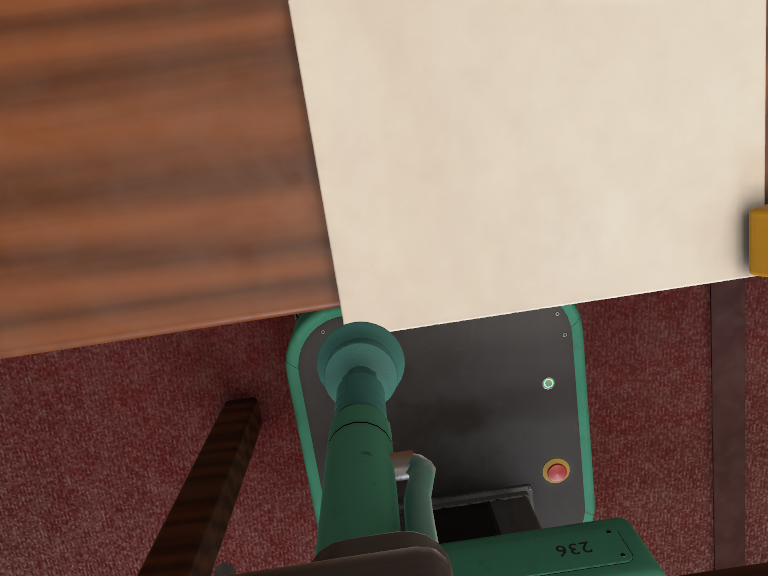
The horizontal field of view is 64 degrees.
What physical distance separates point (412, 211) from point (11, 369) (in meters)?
1.12

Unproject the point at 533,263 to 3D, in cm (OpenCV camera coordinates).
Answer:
(11.1, -1.8, 45.4)

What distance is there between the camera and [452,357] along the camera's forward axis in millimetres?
1004

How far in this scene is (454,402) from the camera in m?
1.02

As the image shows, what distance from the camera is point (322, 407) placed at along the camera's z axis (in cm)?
101.8

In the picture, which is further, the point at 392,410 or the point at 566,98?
the point at 392,410

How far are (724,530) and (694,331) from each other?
0.48 metres

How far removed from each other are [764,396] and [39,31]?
142.5cm

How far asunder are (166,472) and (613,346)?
97.1 cm

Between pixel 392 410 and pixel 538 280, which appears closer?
pixel 538 280

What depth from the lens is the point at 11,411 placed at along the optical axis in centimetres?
124.8

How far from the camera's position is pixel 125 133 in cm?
43.2

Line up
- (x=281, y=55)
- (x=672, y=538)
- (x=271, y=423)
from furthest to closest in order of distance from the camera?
(x=672, y=538) → (x=271, y=423) → (x=281, y=55)

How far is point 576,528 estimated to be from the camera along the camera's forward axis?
1.674 feet

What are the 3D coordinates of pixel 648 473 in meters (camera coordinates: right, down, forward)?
(0.577, 0.405, 1.336)

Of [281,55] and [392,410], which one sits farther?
[392,410]

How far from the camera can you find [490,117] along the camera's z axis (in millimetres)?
427

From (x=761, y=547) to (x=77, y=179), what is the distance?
5.208 ft

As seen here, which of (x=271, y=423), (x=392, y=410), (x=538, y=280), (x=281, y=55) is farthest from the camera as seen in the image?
(x=271, y=423)

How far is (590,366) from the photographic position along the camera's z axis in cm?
126.9

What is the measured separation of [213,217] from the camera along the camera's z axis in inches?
17.67

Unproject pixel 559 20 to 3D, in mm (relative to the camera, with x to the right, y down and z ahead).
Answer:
(118, -180, 413)

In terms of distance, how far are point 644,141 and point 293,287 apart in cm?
27.5
